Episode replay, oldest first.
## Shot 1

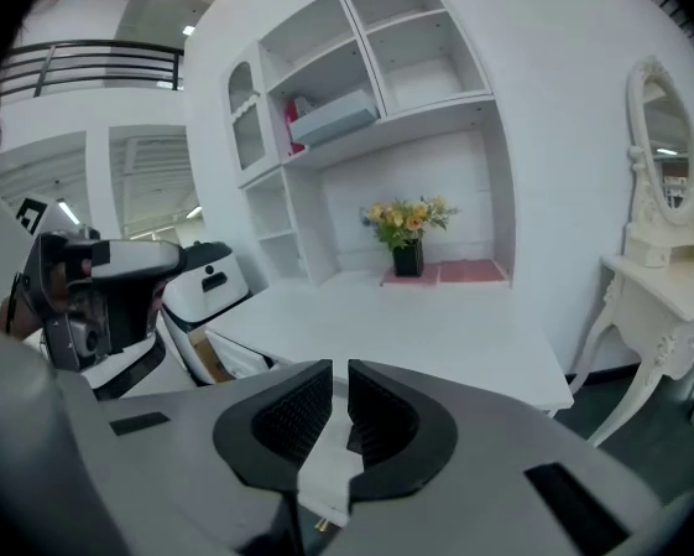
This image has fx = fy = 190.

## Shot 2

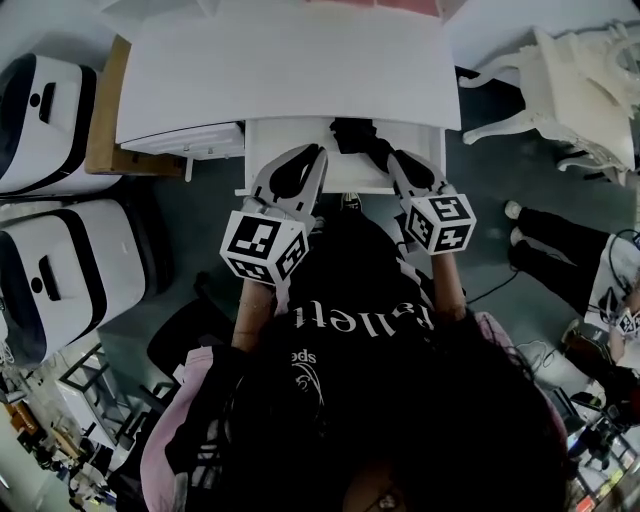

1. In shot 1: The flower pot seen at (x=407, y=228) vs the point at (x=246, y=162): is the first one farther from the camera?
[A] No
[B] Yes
A
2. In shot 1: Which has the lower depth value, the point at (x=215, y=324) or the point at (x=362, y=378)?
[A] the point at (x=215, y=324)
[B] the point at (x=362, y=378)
B
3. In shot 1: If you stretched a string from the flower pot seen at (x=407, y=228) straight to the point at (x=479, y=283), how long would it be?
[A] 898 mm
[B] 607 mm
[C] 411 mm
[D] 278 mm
D
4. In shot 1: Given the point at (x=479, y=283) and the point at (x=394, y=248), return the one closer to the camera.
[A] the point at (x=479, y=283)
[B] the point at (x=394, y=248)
A
